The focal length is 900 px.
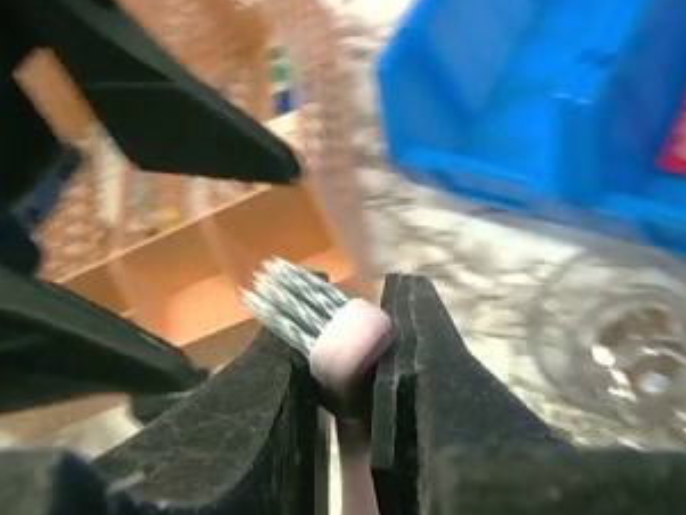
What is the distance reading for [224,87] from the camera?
80.4cm

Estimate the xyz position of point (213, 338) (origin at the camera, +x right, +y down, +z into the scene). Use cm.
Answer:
(-9.0, 5.5, 64.1)

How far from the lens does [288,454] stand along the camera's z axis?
0.257 ft

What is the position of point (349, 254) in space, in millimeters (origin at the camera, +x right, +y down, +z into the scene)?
(5, -3, 613)

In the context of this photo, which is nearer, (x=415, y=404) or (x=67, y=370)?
(x=415, y=404)

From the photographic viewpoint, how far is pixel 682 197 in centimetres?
54.6

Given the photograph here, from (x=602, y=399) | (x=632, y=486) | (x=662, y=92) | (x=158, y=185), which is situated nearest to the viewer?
(x=632, y=486)

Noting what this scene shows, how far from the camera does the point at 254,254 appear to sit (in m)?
0.661

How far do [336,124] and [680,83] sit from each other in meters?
0.264

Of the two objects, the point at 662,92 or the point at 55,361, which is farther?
the point at 662,92

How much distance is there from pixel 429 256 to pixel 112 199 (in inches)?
12.10

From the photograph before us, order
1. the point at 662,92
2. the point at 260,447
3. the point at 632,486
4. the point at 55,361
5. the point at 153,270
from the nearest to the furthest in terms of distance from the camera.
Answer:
1. the point at 632,486
2. the point at 260,447
3. the point at 55,361
4. the point at 662,92
5. the point at 153,270

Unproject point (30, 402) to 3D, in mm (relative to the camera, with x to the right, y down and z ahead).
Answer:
(-86, 39, 258)

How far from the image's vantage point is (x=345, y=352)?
109 millimetres

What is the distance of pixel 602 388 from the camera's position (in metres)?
0.495

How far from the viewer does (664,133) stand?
55.6 cm

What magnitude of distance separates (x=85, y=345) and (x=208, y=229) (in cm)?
40.0

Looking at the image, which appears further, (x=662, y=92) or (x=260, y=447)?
(x=662, y=92)

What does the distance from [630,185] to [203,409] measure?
1.620 ft

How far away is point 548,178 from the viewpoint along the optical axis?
21.28 inches

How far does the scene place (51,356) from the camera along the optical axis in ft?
0.776

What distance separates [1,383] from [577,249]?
1.325 feet

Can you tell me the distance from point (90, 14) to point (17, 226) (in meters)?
0.069
